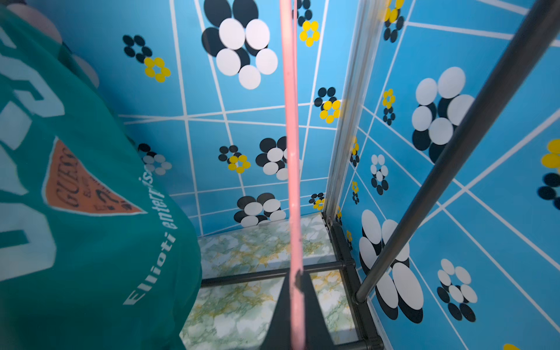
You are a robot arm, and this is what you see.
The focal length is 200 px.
range point 147,92 to point 380,212 (millimeters): 507
point 417,299 z-depth (millimeters): 351
point 380,212 range from camera (millimeters): 425
